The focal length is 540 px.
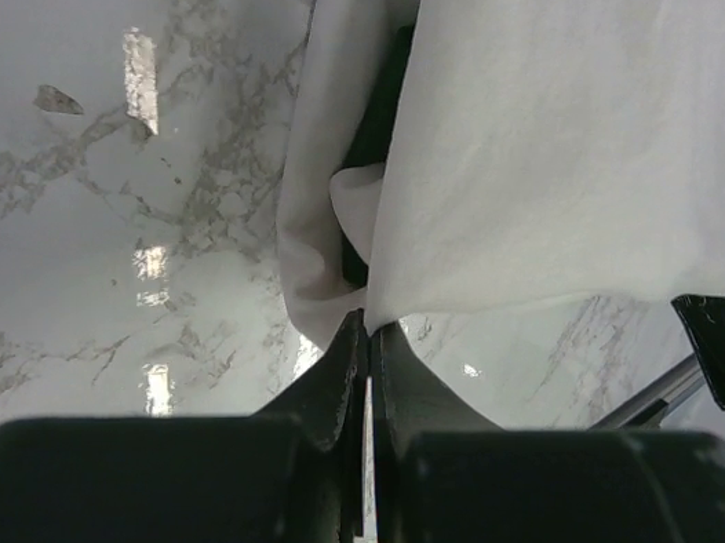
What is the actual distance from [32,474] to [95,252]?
0.114 meters

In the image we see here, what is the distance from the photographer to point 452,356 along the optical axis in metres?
0.274

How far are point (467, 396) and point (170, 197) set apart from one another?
8.55 inches

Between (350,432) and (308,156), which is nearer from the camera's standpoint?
(350,432)

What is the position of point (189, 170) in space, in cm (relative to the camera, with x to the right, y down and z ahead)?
(-4.5, -2.6, 14.1)

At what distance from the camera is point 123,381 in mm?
159

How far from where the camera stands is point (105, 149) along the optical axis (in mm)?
126

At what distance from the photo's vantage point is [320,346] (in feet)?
0.633

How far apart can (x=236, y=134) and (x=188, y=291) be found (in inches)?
1.88

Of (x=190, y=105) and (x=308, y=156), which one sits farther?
(x=308, y=156)

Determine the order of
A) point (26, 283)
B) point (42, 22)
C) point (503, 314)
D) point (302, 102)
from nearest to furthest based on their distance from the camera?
1. point (42, 22)
2. point (26, 283)
3. point (302, 102)
4. point (503, 314)

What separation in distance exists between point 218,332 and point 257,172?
2.10 inches

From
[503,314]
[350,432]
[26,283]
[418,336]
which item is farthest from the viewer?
[503,314]

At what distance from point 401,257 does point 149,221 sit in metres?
0.066

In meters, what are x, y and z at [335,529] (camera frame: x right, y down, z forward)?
(-0.003, 0.028, 0.060)

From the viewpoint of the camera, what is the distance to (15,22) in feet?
0.343

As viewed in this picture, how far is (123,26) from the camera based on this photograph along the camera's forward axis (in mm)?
116

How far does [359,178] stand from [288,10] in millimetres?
55

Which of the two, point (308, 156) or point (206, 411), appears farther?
point (206, 411)

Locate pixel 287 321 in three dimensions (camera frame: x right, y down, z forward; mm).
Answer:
(-26, 17, 190)

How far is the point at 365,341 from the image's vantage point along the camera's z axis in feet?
0.399

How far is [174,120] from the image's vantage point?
0.434 feet

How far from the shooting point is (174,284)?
0.154 meters
